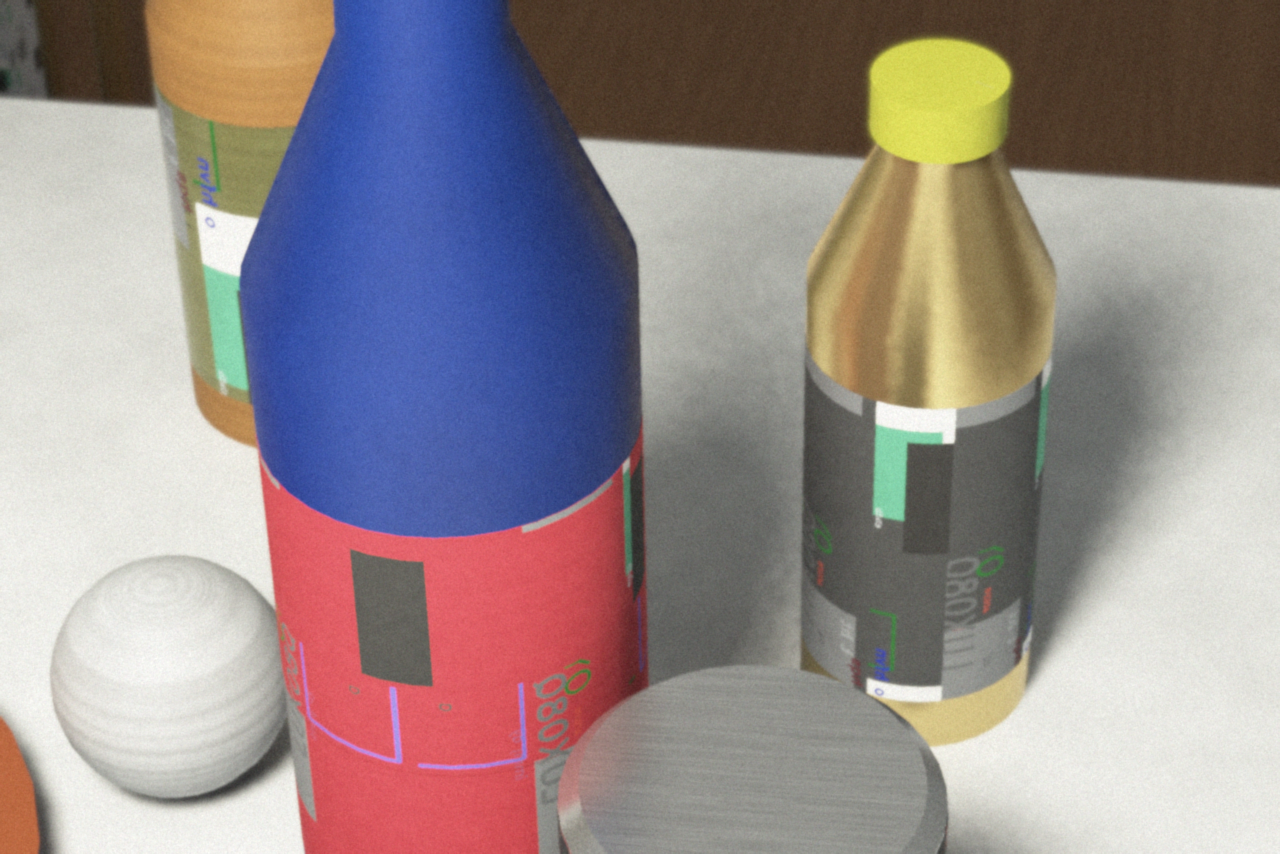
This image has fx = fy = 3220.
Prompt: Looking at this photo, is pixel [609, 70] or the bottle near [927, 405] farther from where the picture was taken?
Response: pixel [609, 70]

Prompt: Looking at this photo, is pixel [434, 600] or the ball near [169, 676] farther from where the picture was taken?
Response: the ball near [169, 676]

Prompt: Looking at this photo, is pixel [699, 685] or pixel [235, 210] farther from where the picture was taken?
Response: pixel [235, 210]

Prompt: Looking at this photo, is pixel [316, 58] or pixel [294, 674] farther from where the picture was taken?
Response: pixel [316, 58]

